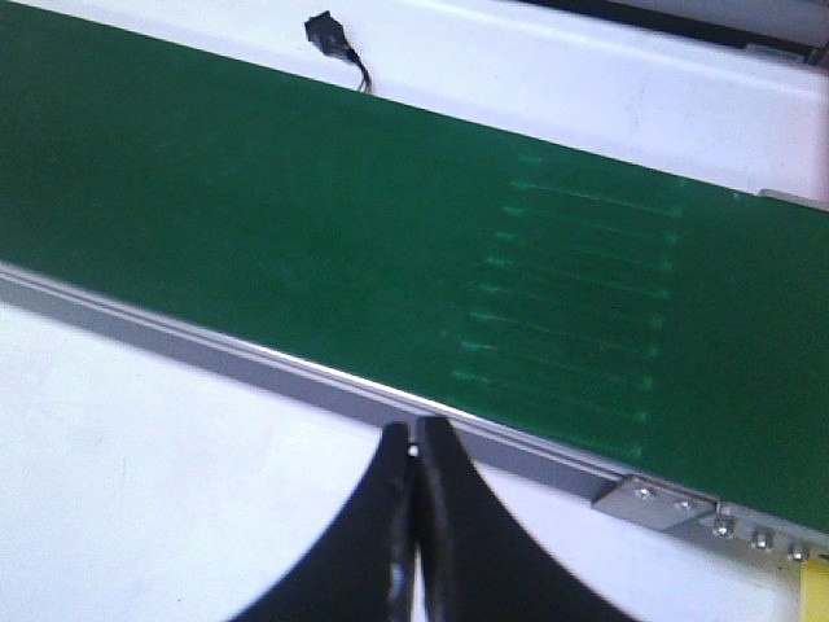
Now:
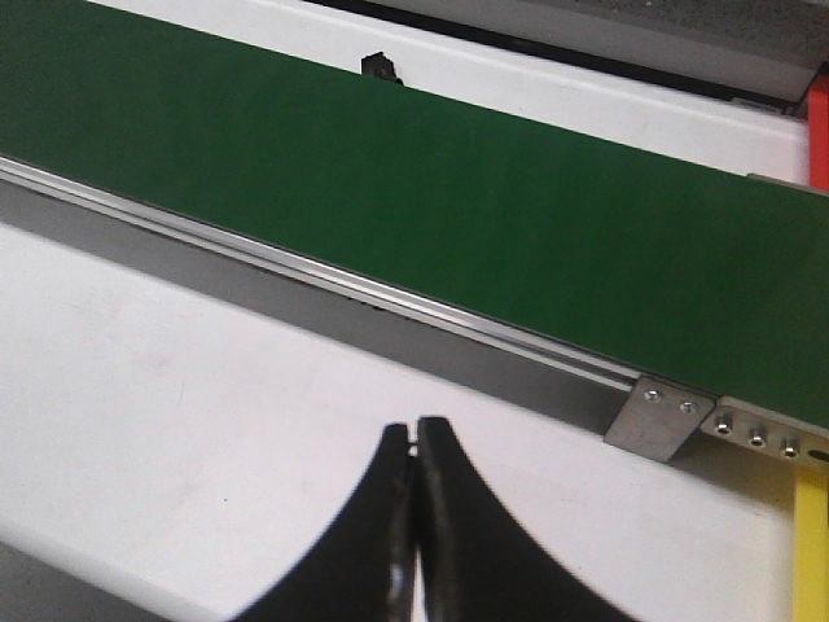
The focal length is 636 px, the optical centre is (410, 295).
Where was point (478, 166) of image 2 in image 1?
[440, 197]
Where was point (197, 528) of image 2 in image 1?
out of view
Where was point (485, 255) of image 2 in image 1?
[449, 324]
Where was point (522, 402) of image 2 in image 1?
[501, 463]
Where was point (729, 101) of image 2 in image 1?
[742, 49]
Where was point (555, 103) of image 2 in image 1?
[537, 65]
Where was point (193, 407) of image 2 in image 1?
[137, 493]
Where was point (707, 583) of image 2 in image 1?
out of view
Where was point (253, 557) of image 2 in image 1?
out of view
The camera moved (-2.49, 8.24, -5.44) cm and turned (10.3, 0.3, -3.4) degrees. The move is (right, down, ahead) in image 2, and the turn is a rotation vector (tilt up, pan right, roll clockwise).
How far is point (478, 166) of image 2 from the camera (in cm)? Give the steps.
Match in image 1: (440, 197)
Lens distortion: small
With the camera's turn undone = (440, 197) rotated by (-10.3, -0.3, 3.4) degrees = (439, 314)
Disparity in y = 314 - 166 = 148 px
Pixels from centre = 314 - 295 = 19 px
Depth = (focal length · move down - pixels from centre · move ahead) / disparity = (636 · 8.24 - 19 · (-5.44)) / 148 = (5240.64 - (-103.36)) / 148 = 5344 / 148 = 36.1 cm
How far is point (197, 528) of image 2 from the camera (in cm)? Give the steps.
Match in image 1: out of view, so can't triangulate
Depth by eye ≈ 31.0 cm
